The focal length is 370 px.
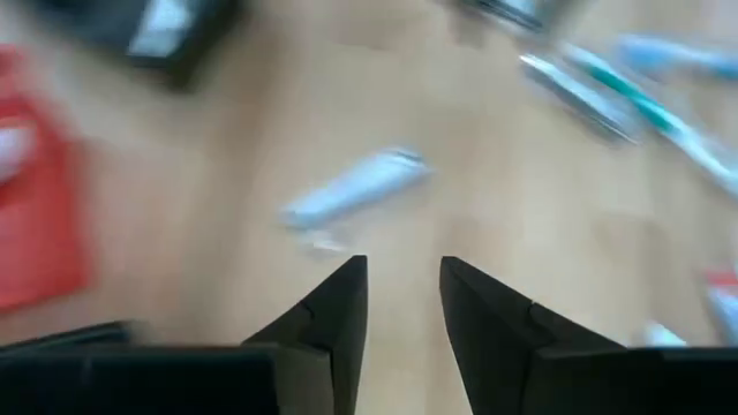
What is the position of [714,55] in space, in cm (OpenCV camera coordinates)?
(25.0, -11.3, 27.0)

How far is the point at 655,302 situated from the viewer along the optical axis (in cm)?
21.8

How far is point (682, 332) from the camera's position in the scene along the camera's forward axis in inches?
8.49

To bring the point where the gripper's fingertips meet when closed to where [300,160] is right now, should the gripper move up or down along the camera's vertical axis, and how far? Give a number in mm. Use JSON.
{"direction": "up", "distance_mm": 48}

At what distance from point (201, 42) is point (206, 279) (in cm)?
13.5

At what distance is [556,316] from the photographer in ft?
0.223

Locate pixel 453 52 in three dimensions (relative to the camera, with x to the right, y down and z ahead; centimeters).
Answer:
(5.4, -10.5, 24.7)

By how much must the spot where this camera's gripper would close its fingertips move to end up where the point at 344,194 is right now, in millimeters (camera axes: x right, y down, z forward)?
(-25, -28, 97)

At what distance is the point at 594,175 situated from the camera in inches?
9.26

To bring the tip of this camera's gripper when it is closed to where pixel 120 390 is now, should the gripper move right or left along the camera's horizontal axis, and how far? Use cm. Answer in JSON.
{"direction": "left", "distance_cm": 3.4}

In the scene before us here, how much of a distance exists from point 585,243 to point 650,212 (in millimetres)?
52

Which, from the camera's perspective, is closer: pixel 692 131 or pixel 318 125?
pixel 318 125

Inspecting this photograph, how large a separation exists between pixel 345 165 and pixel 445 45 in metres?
0.109

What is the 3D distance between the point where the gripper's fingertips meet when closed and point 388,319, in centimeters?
9.8

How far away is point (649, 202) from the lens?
23.5 cm

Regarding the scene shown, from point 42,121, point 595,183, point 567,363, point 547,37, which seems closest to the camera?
point 567,363

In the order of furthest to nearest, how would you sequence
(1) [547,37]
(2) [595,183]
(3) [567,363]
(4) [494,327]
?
(1) [547,37] > (2) [595,183] > (4) [494,327] > (3) [567,363]

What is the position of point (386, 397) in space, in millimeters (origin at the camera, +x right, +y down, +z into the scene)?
(8, 95, 190)

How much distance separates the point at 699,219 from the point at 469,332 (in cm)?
24.3

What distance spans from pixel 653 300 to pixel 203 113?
28.7cm

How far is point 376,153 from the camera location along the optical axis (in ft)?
0.730

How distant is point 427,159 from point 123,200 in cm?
17.1

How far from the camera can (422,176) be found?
0.222m

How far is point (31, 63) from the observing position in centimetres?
21.4

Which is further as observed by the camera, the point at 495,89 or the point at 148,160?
the point at 495,89

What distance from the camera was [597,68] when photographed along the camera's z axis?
0.255m

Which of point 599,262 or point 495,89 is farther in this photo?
point 495,89
